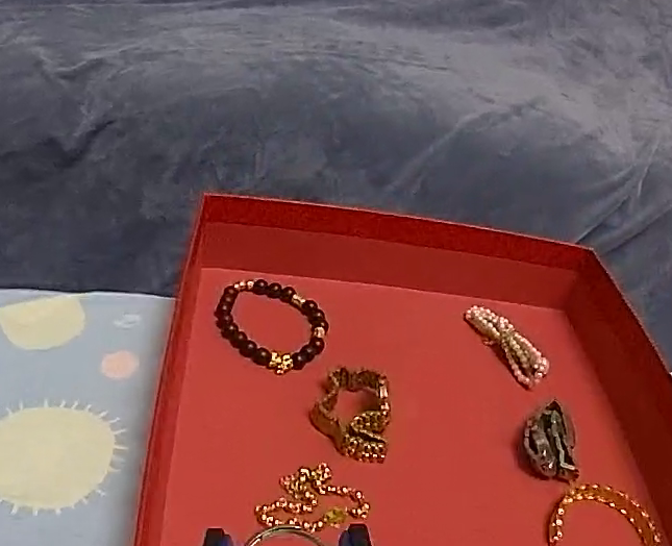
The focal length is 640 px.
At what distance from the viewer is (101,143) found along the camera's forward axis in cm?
69.4

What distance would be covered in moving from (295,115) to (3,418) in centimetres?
52.9

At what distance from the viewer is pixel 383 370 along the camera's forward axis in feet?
1.071

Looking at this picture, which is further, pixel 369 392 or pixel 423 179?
pixel 423 179

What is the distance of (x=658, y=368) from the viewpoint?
299mm

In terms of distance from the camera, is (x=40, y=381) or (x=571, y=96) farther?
(x=571, y=96)

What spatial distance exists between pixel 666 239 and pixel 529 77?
11.64 inches

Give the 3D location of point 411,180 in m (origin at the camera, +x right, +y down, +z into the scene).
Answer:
(0.086, -0.108, 0.740)

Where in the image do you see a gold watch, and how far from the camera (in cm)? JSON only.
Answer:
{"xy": [355, 415], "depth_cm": 29.6}

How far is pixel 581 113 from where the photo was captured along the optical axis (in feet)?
2.726

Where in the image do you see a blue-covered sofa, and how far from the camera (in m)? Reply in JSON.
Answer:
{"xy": [288, 3], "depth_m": 0.962}

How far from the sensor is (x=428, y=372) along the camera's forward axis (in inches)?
13.05

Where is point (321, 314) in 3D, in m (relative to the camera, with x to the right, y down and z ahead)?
(-0.008, 0.022, 0.345)

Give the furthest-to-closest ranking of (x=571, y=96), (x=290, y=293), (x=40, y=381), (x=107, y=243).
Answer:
1. (x=571, y=96)
2. (x=107, y=243)
3. (x=290, y=293)
4. (x=40, y=381)

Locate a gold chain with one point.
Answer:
(314, 502)

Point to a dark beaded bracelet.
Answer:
(272, 324)

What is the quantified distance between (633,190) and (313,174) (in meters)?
0.415

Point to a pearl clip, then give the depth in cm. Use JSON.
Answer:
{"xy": [506, 342], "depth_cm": 34.9}

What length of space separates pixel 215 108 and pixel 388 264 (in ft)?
1.319

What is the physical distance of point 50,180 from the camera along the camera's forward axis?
0.704 metres

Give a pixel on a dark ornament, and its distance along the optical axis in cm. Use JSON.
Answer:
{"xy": [548, 439], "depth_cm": 29.0}

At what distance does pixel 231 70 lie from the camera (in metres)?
0.718

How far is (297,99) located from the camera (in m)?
0.716
